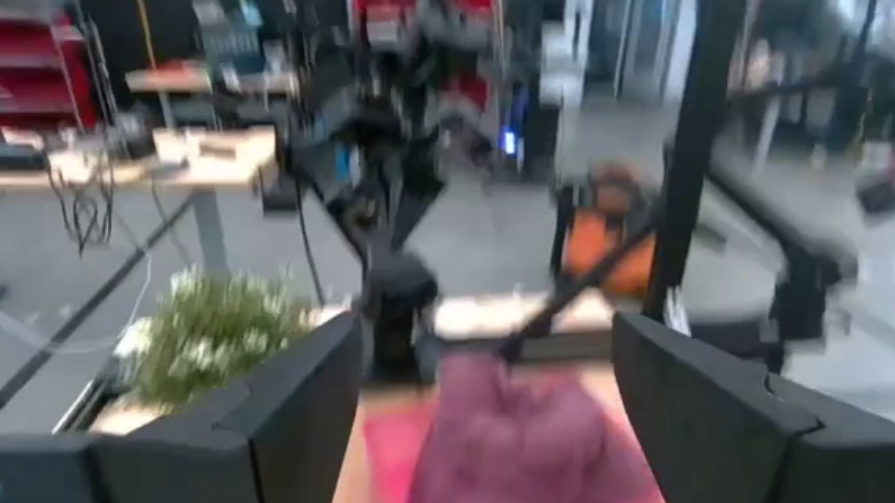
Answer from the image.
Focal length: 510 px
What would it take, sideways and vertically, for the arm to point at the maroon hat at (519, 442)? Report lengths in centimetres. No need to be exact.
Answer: Right by 5 cm, down by 23 cm
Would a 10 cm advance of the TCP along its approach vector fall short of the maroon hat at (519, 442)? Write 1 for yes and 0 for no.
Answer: 1
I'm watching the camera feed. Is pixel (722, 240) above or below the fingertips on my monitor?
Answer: Above
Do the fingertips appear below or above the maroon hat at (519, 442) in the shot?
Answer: Above
